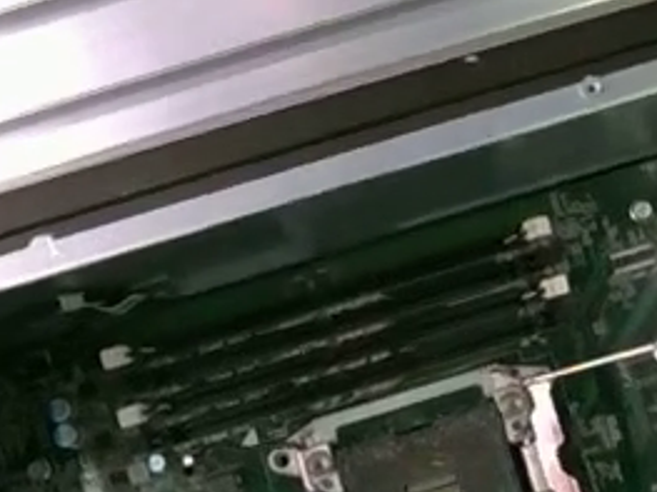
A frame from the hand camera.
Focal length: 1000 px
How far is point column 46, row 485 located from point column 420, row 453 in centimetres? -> roughly 13.0 centimeters
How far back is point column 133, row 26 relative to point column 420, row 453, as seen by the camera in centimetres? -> roughly 5.3 centimeters
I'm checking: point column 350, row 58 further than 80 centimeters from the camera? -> no
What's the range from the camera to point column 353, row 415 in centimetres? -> roughly 34.1 centimeters
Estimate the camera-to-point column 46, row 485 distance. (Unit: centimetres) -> roughly 34.9 centimeters
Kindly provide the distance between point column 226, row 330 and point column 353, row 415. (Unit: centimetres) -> roughly 5.3 centimeters
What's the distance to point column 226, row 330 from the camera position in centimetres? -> roughly 34.9 centimeters
